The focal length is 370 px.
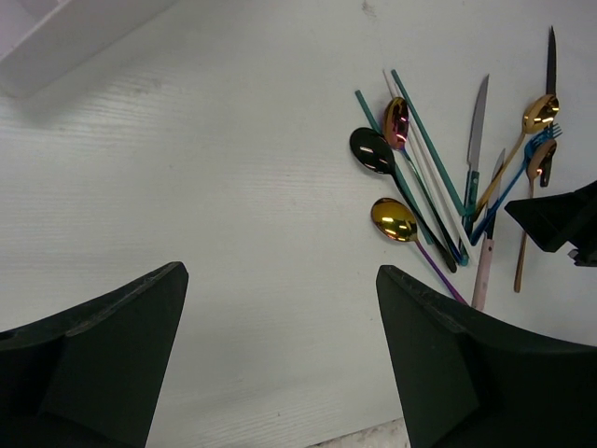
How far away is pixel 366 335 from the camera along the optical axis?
1.251 ft

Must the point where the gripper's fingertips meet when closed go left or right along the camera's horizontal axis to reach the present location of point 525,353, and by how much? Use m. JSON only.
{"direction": "right", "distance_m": 0.042}

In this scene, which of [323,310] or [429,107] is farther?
[429,107]

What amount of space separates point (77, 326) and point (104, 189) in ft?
0.69

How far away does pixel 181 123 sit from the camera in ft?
0.94

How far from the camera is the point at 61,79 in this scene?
0.818 ft

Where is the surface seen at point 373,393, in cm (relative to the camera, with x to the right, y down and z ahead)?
(8.5, 17.7, 39.1)

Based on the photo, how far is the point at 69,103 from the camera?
0.828 feet

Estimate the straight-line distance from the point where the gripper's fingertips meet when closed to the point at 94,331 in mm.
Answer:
78

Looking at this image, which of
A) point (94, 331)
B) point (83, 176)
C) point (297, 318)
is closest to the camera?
point (94, 331)

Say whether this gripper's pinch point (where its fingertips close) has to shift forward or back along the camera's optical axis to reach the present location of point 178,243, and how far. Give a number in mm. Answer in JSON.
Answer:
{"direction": "forward", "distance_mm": 142}

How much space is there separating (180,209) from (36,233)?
0.10 meters

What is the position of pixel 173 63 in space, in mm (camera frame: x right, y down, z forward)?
(-95, -128, 281)

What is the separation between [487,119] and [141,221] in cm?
41.1

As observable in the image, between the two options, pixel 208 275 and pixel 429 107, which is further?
pixel 429 107

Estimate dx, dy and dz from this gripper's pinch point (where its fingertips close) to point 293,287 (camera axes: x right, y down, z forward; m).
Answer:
(0.004, 0.038, 0.190)

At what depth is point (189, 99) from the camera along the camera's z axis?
288mm

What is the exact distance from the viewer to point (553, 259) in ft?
1.72

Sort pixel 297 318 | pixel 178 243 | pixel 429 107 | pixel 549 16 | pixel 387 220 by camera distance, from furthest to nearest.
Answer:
pixel 549 16
pixel 429 107
pixel 387 220
pixel 297 318
pixel 178 243

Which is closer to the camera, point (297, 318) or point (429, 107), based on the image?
point (297, 318)

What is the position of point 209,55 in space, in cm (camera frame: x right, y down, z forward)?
(-6.9, -14.0, 29.3)

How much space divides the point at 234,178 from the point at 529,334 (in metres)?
0.26

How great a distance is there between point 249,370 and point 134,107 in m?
0.24

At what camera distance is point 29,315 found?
0.819 ft

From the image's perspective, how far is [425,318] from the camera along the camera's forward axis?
96 millimetres

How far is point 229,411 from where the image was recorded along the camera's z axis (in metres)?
0.32

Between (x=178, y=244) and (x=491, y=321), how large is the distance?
0.816 feet
